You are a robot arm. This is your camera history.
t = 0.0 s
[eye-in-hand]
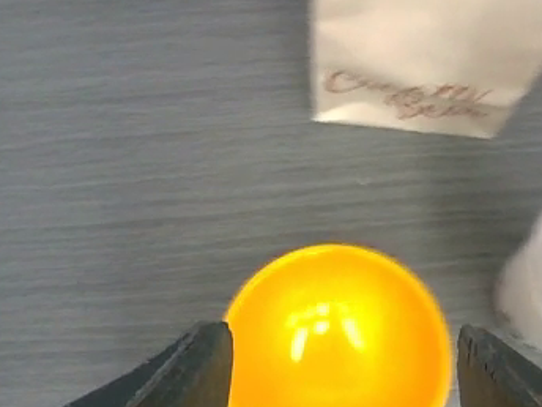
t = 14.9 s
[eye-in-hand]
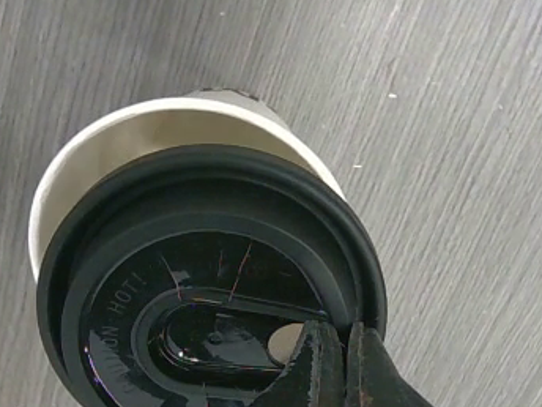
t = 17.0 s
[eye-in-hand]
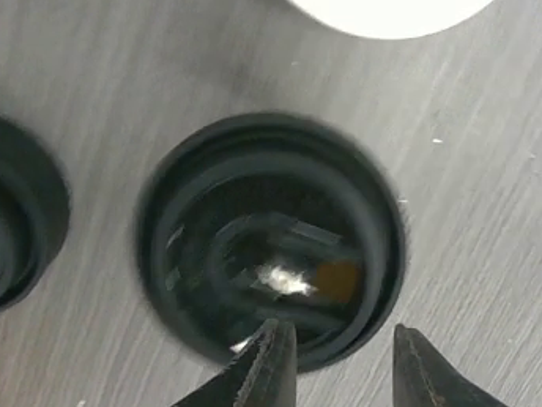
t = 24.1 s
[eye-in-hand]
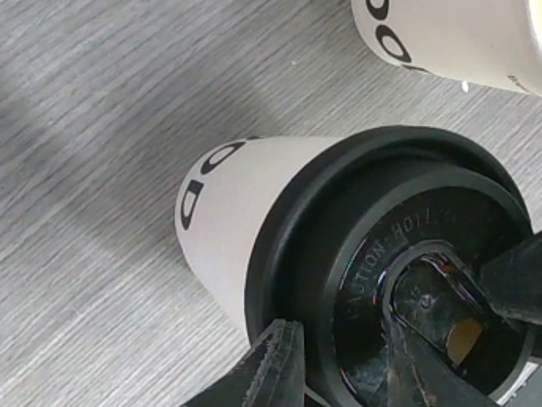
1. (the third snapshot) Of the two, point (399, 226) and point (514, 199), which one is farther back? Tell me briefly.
Point (514, 199), I'd say.
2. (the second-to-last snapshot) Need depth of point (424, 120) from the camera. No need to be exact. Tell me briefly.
Close to 12 in.
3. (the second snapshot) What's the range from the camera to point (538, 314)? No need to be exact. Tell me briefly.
Depth: 12 in.
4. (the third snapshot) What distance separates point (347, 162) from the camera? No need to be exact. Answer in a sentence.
The camera is 7 in from point (347, 162).
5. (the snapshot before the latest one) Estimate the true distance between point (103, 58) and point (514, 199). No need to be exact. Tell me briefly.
Best guess: 8 in.
